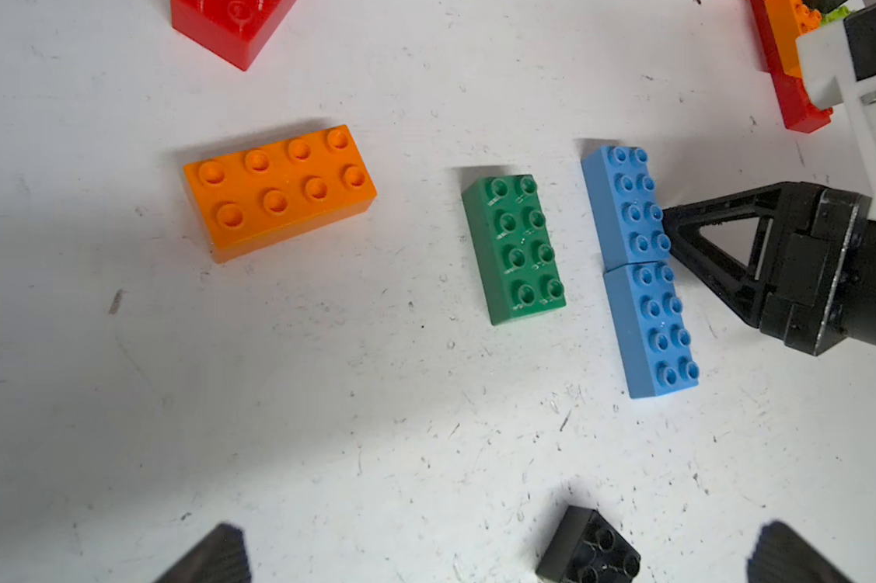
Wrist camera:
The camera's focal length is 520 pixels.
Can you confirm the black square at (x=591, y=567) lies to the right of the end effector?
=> yes
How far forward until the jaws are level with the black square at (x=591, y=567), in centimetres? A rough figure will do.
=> 7 cm
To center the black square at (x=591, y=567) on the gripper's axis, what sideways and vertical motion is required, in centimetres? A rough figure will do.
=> 4 cm to the right, 11 cm down
